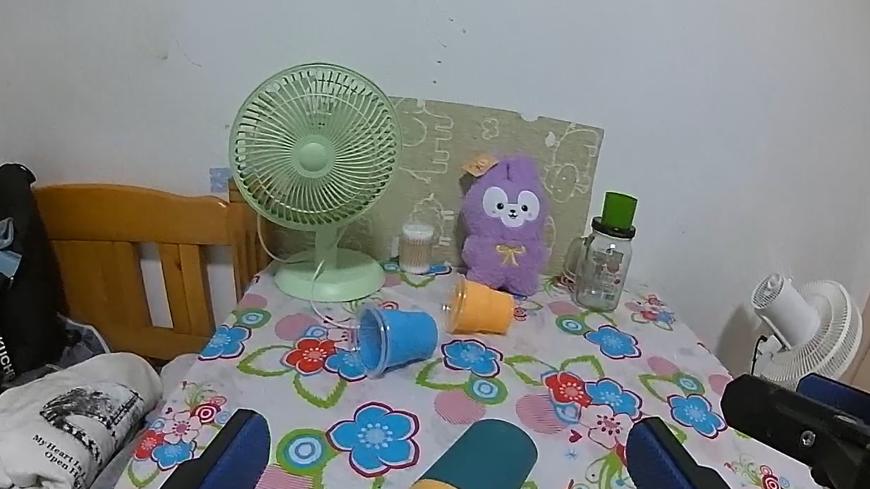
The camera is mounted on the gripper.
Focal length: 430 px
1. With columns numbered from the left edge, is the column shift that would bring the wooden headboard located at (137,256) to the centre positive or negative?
positive
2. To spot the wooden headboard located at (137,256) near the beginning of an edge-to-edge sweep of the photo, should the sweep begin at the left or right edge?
left
